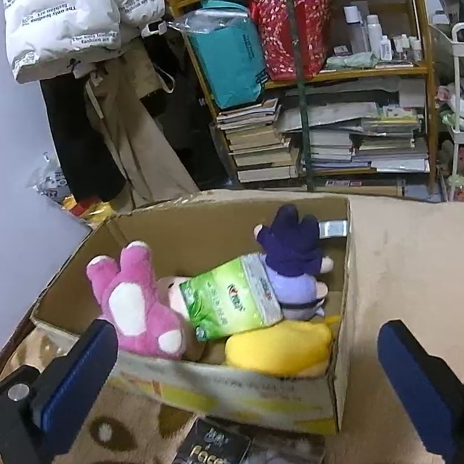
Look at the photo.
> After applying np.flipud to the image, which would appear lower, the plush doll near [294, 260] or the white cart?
the white cart
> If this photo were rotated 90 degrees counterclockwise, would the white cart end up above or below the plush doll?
above
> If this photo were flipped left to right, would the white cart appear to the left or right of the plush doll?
left
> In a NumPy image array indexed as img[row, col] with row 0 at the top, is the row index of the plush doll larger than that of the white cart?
yes
